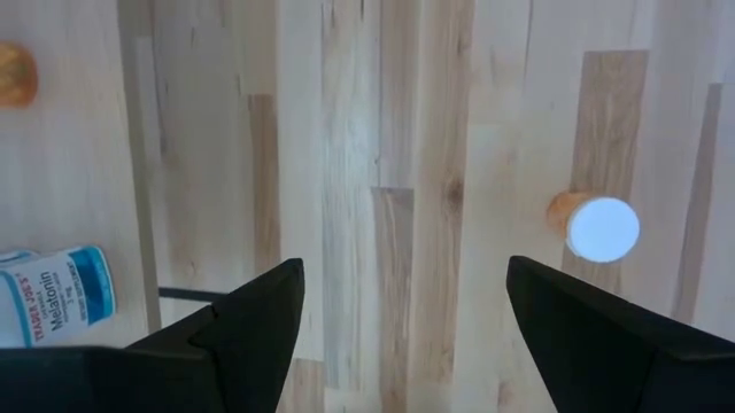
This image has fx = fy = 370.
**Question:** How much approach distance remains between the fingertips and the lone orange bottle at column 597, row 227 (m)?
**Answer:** 0.129

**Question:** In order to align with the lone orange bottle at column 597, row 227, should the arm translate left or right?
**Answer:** right

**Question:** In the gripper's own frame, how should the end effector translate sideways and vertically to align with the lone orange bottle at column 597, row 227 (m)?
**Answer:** 0.139 right / 0.039 down

